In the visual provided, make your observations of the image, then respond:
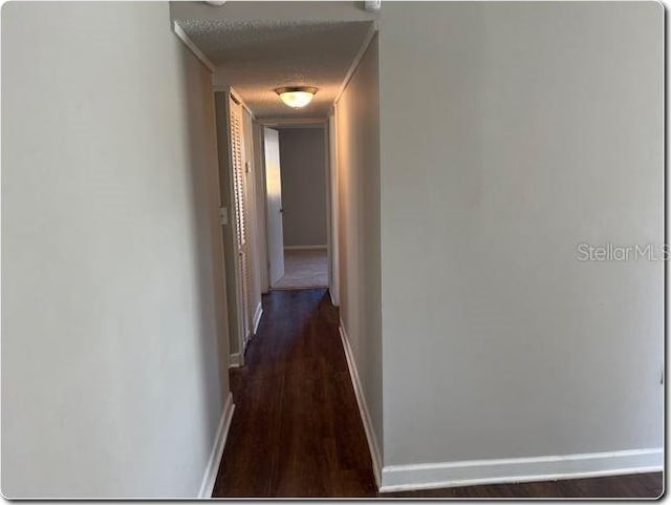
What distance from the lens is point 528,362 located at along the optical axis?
7.36 feet

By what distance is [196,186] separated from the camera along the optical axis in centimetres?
228

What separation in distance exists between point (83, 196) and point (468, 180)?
1.44 m

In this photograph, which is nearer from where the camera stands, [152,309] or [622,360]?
[152,309]

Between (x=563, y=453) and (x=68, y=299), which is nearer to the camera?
(x=68, y=299)

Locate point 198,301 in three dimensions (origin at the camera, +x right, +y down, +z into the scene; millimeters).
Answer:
(-587, 212, 2264)

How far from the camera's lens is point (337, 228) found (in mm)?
4648

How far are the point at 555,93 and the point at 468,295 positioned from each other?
86 centimetres

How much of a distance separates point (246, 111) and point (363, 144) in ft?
7.11

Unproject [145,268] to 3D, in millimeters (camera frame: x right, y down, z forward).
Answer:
(-555, 46, 1537)

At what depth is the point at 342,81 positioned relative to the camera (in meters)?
3.12

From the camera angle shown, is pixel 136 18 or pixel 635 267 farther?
pixel 635 267

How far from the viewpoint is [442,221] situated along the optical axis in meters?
2.09

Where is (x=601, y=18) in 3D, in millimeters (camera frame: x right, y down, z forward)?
(1012, -890, 2008)

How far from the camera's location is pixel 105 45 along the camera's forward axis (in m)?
1.28

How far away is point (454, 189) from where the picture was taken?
6.80 feet

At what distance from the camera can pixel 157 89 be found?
1.71 m

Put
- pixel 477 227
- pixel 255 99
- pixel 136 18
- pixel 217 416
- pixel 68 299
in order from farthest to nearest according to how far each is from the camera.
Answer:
pixel 255 99
pixel 217 416
pixel 477 227
pixel 136 18
pixel 68 299

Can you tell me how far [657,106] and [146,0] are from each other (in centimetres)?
192

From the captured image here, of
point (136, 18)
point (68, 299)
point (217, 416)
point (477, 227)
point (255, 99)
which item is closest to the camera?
point (68, 299)

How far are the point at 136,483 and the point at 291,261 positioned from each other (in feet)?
20.6

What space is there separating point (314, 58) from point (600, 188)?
1390 mm

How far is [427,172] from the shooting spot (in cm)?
205
